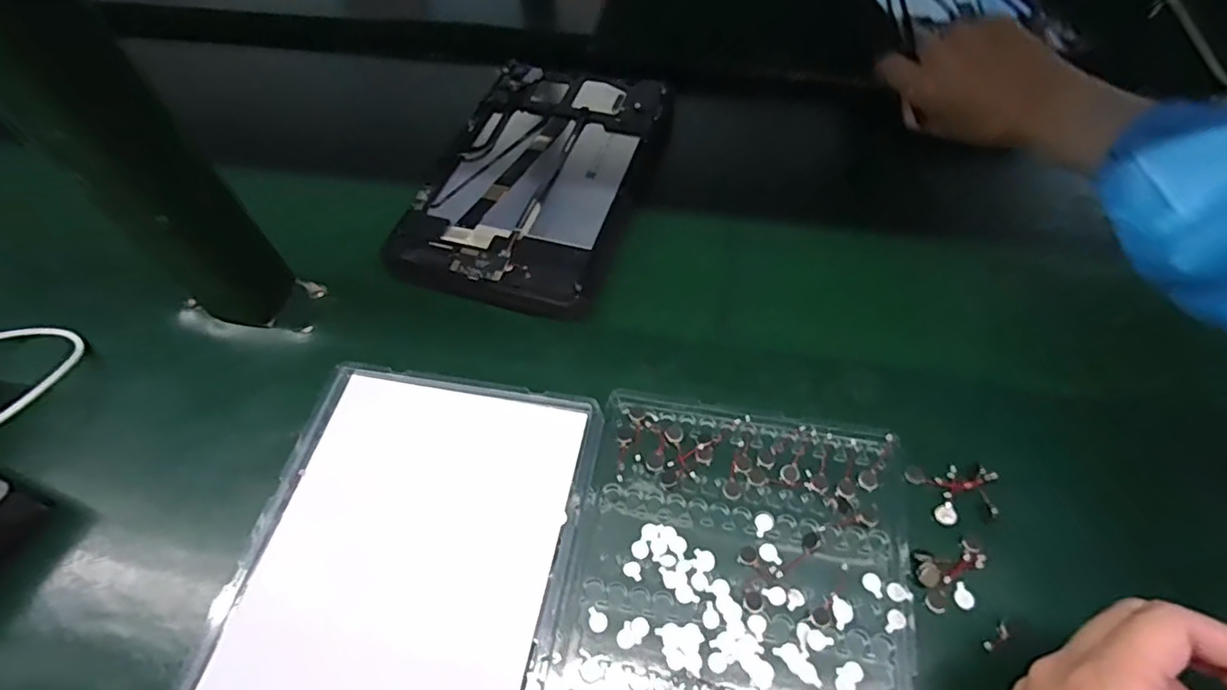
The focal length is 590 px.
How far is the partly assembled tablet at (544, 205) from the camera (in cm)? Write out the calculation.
Endpoints: (583, 74), (475, 300)
Actual size ≈ 19.3 cm
Size in pixels = √((583 - 475)² + (300 - 74)²) = 250 px
Depth = focal length · actual size / size in pixels = 590 · 19.3 / 250 = 45.5 cm
